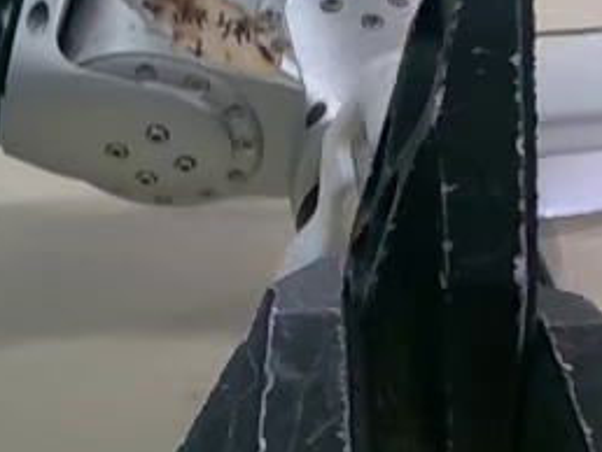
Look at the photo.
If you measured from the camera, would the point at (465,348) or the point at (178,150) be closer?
point at (465,348)
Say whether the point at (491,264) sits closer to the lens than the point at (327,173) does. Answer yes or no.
Yes
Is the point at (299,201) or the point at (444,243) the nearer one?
point at (444,243)
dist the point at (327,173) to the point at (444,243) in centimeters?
11.9
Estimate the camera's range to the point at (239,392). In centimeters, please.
7.0
